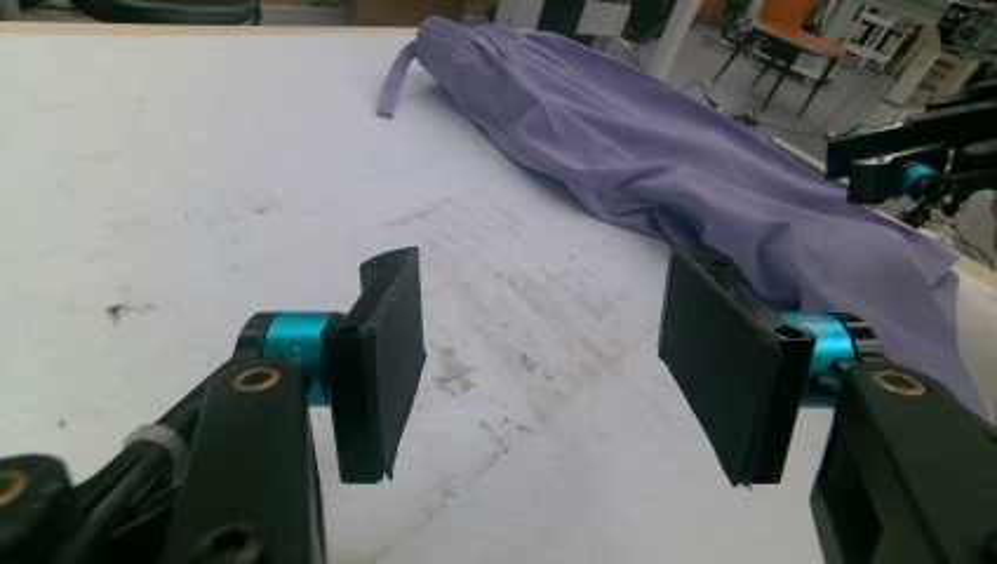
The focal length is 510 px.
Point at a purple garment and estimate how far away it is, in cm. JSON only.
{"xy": [666, 170], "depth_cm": 30.6}
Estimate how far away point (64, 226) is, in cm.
19.4
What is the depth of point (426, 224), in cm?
25.5
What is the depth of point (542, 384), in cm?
19.6
